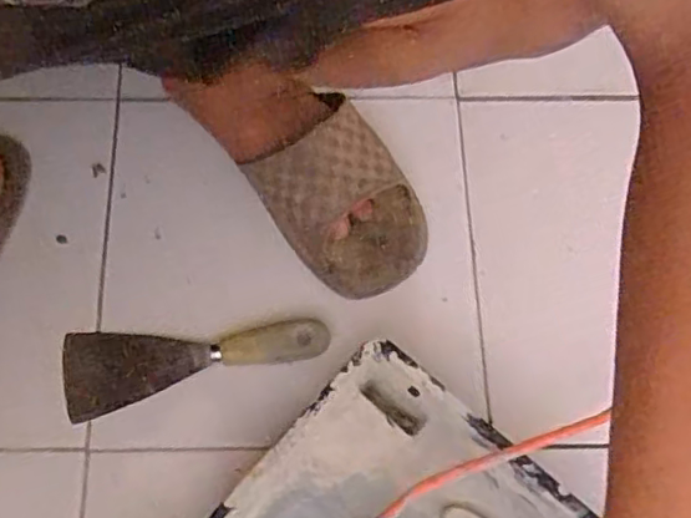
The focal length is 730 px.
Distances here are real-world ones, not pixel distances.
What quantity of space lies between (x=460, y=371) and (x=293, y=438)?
15.6 centimetres

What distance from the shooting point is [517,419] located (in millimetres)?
543

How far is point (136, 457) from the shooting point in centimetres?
53.5

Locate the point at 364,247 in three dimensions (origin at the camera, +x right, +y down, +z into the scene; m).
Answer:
(0.015, -0.009, 0.576)

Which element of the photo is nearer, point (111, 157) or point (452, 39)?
point (452, 39)

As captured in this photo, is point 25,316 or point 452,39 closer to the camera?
point 452,39

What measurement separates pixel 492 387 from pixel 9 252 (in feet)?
1.302

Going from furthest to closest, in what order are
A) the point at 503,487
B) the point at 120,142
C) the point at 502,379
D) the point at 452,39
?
the point at 120,142 → the point at 502,379 → the point at 503,487 → the point at 452,39

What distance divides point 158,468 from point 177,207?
0.211 m

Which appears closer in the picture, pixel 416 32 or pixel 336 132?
pixel 416 32

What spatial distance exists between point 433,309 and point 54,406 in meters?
0.302

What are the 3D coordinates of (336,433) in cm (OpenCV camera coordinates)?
(-0.6, 12.1, 50.5)

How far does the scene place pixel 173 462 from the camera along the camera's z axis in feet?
1.754

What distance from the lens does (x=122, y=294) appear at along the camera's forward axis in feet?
1.885

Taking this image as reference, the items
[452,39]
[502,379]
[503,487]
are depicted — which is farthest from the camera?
[502,379]

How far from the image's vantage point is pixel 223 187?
61.1 cm

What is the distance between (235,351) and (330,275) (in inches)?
3.68

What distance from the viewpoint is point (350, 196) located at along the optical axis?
1.860 feet

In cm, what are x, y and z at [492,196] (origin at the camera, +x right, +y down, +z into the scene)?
(12.4, -5.3, 62.2)

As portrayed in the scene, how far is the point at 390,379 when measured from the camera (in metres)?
0.519

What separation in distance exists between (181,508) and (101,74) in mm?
376

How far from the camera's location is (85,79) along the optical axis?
0.631 meters

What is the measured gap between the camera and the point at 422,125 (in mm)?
646
